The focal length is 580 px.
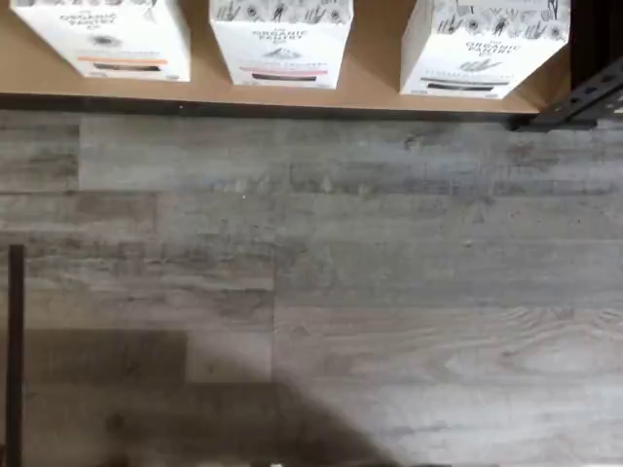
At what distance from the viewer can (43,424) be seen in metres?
0.727

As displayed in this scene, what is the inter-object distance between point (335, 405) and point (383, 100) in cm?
37.8

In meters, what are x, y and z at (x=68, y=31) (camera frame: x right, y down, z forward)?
(-0.233, -0.197, 0.548)

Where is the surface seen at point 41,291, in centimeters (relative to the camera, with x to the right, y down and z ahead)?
(-34.6, 5.8, 73.3)

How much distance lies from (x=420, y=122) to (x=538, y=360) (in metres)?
0.341

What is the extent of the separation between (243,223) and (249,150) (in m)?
0.094

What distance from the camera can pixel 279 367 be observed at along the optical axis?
73.7 centimetres

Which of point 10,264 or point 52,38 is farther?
point 10,264

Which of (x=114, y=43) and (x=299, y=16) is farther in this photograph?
(x=114, y=43)

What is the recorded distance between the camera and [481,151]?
764 millimetres

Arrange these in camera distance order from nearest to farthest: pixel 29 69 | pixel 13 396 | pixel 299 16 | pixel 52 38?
pixel 299 16
pixel 52 38
pixel 29 69
pixel 13 396

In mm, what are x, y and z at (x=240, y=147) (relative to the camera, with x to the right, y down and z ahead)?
(-101, -124, 751)

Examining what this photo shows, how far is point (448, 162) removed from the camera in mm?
761

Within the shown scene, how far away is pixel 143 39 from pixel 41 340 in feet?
1.301

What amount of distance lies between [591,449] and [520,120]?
428mm

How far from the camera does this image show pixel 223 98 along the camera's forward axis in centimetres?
68.5

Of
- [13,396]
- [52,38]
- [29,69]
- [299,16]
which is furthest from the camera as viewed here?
[13,396]

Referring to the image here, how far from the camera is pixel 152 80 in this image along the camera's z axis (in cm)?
67.7

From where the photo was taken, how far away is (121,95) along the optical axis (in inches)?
26.79

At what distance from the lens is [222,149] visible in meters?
0.750

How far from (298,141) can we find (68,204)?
299mm

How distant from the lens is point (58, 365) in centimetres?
73.0

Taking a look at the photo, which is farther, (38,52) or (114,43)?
(38,52)
